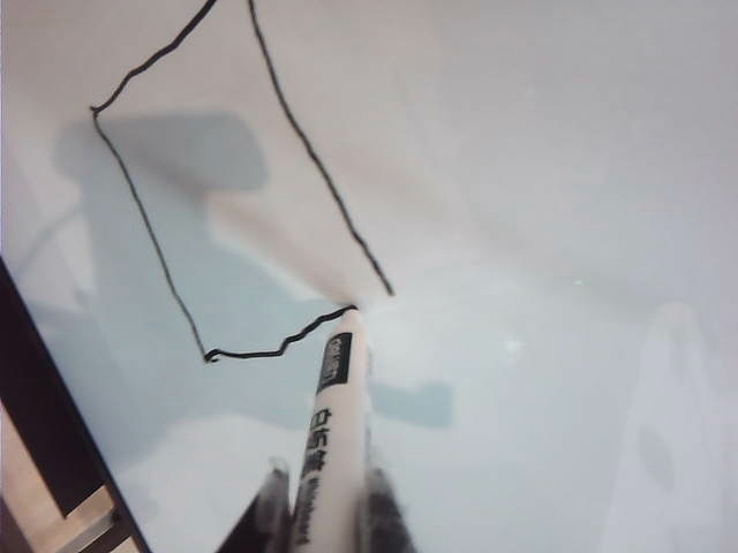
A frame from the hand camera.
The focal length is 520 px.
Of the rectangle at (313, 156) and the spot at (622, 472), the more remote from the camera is the rectangle at (313, 156).
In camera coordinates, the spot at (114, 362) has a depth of 31.0 cm.
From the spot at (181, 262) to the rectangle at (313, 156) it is 9.8 cm.
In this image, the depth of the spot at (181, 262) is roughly 24.1 cm.
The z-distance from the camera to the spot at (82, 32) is 22.9 cm.
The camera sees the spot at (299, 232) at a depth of 19.3 cm.
